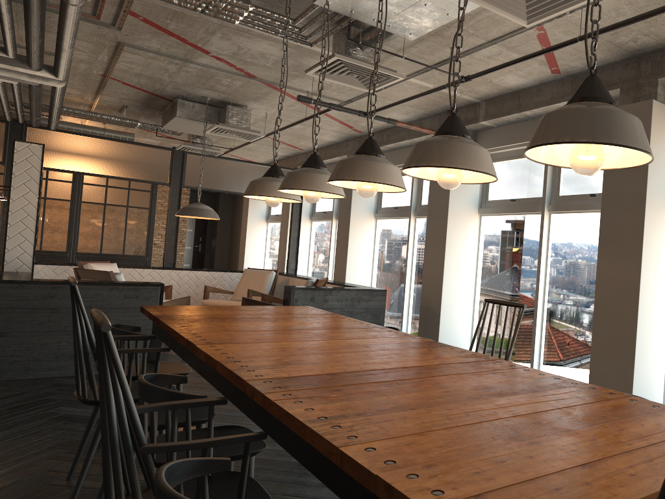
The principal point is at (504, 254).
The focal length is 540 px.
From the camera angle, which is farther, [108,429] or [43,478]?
[43,478]

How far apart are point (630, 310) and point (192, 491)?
342cm

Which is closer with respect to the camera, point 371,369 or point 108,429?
point 108,429

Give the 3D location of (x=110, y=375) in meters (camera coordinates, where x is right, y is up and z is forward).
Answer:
(-1.00, -0.31, 1.37)

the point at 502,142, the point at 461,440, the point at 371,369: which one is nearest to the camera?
the point at 461,440

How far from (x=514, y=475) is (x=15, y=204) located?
6.41 metres

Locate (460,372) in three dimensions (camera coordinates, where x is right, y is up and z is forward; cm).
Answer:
(-18, -48, 220)

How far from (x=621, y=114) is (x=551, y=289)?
4.57 metres

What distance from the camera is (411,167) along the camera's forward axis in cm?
189

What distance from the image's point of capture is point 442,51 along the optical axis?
482cm

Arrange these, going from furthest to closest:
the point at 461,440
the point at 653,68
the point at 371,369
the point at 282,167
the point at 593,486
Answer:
the point at 282,167, the point at 653,68, the point at 371,369, the point at 461,440, the point at 593,486

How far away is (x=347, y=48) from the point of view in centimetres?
429

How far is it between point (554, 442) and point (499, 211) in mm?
5263

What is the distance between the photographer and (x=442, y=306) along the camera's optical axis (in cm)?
650

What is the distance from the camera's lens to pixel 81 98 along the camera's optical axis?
7426 mm

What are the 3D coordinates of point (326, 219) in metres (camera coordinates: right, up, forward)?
(-3.45, 0.69, 10.49)

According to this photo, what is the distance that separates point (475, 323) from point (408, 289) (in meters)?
1.63

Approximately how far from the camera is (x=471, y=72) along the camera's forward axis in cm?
532

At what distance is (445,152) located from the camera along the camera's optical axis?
6.11 ft

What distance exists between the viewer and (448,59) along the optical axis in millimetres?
5012

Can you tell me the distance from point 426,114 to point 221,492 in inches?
230

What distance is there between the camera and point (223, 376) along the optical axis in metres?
2.18

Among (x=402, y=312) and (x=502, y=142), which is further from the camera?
(x=402, y=312)
